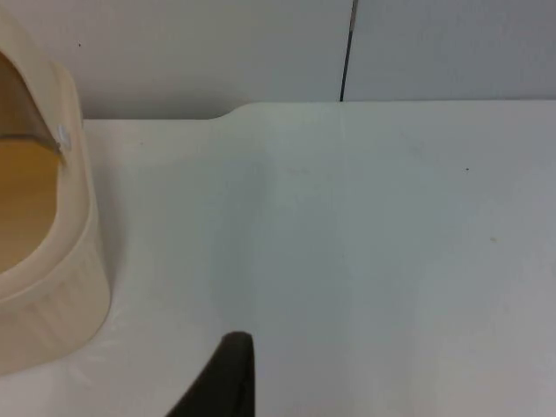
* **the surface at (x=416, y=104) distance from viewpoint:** 0.65 m.
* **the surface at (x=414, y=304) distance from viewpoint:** 0.48 m.
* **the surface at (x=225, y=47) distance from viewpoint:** 0.59 m.
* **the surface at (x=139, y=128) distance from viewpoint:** 0.62 m.
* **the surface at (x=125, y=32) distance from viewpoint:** 0.58 m.
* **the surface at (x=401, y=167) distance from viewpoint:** 0.59 m.
